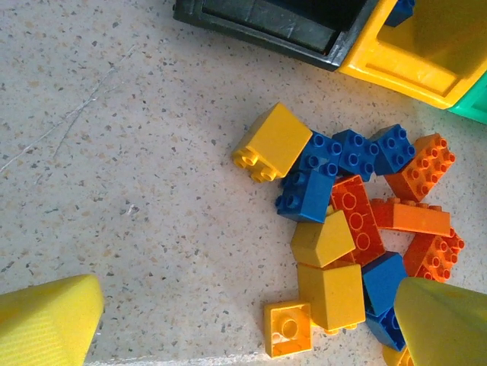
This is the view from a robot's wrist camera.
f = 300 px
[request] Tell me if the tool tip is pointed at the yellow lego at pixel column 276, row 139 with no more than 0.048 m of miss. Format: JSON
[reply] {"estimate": true}
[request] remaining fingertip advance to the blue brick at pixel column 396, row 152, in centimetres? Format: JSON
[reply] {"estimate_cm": 16.3}
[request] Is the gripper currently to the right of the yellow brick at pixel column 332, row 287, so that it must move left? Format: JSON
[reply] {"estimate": false}
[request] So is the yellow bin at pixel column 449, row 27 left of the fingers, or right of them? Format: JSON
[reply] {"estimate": "right"}
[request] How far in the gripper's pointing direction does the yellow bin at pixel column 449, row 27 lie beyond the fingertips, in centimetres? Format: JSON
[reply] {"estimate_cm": 23.0}
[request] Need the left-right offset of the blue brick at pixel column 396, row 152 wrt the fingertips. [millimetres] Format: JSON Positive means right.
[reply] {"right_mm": 123}
